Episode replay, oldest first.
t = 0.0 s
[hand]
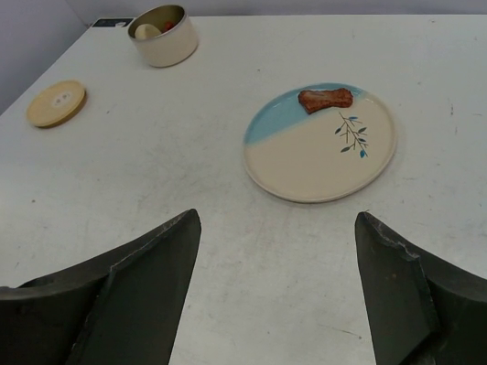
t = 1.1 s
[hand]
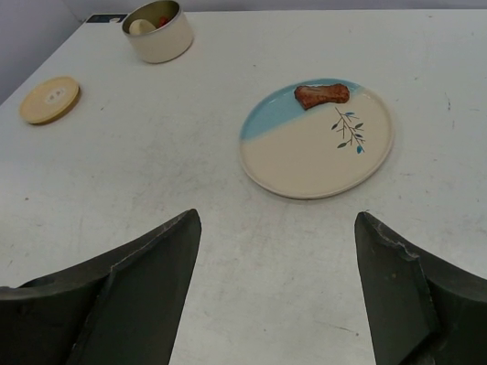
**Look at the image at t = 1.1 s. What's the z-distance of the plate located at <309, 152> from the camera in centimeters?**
46.6 cm, roughly.

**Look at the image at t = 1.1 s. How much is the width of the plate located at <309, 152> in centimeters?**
Looks like 20.4 cm.

